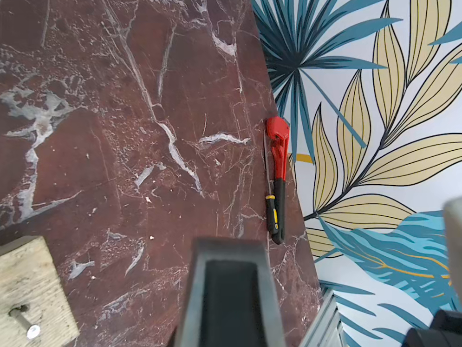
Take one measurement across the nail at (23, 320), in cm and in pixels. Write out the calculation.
Physical size ≈ 2.5 cm
Edges: (14, 308), (36, 336)
Size in pixels = √((36 - 14)² + (336 - 308)²) = 36 px
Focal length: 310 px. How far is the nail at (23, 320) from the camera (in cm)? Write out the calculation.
Depth = focal length × physical size / size in pixels = 310 × 2.5 / 36 = 21.5 cm
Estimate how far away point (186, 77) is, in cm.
44.3
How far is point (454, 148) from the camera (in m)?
0.508
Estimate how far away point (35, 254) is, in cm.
22.8
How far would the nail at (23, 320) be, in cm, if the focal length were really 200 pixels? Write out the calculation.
Depth = focal length × physical size / size in pixels = 200 × 2.5 / 36 = 13.9 cm
